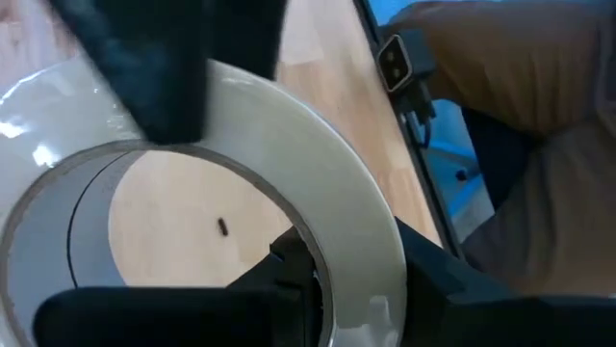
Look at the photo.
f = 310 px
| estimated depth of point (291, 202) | 69 millimetres |
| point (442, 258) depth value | 72 millimetres |
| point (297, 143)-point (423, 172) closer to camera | point (297, 143) |
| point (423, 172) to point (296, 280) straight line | 286 millimetres |
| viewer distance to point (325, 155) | 68 millimetres |
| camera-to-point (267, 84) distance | 66 millimetres |
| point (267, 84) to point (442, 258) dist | 56 millimetres |
